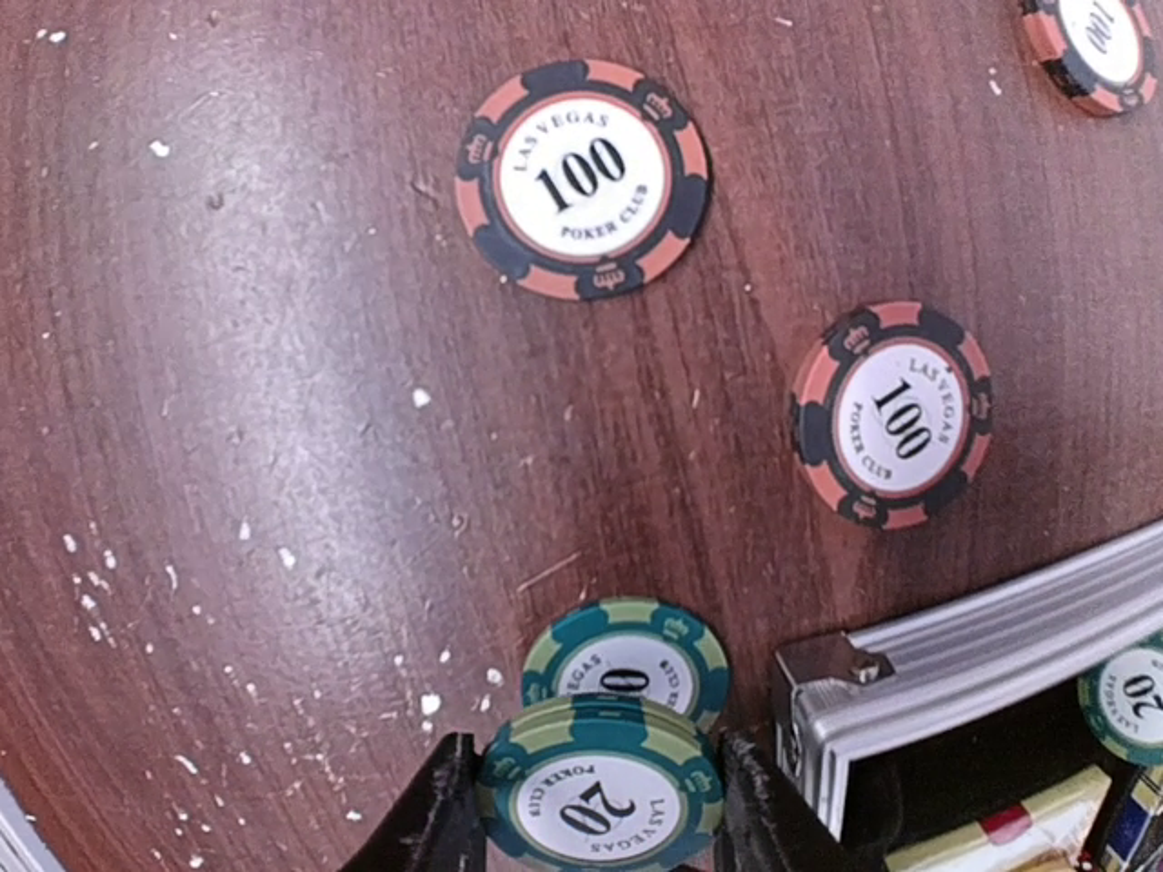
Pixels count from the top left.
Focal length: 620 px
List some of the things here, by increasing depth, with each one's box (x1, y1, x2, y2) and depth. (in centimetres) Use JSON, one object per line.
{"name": "red poker chip", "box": [456, 60, 709, 300], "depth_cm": 9.1}
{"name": "red poker chip", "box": [792, 302, 994, 529], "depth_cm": 9.7}

